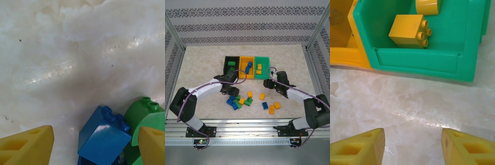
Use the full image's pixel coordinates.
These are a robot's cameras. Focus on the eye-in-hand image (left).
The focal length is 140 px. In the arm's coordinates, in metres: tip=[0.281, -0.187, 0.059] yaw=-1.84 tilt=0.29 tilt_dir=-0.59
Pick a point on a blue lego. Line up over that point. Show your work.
Blue lego: pixel (104, 135)
Where the gripper would land: (91, 109)
Error right in the image ≈ 0.009 m
Error up in the image ≈ -0.013 m
Image right, in the arm's axes = (cos(yaw), sin(yaw)) = (cos(-1.84), sin(-1.84)) = (-0.266, -0.964)
Image up, in the arm's axes = (-sin(yaw), cos(yaw)) = (0.964, -0.266)
Move = error right × image right + error up × image up = 0.009 × (-0.266, -0.964) + (-0.013) × (0.964, -0.266) = (-0.015, -0.005) m
Goal = tip + move = (0.281, -0.187) + (-0.015, -0.005) = (0.266, -0.192) m
Length of the move = √((-0.015)² + (-0.005)²) = 0.016 m
Lined up before the move (within 0.02 m)? 0.016 < 0.02, so yes
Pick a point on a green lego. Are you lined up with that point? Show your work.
Green lego: pixel (146, 117)
Where the gripper would land: (91, 109)
Error right in the image ≈ 0.044 m
Error up in the image ≈ 0.003 m
Image right, in the arm's axes = (cos(yaw), sin(yaw)) = (cos(-1.84), sin(-1.84)) = (-0.266, -0.964)
Image up, in the arm's axes = (-sin(yaw), cos(yaw)) = (0.964, -0.266)
Move = error right × image right + error up × image up = 0.044 × (-0.266, -0.964) + 0.003 × (0.964, -0.266) = (-0.009, -0.043) m
Goal = tip + move = (0.281, -0.187) + (-0.009, -0.043) = (0.272, -0.230) m
Length of the move = √((-0.009)² + (-0.043)²) = 0.044 m
Lined up (within 0.02 m)? 0.044 ≥ 0.02, so no
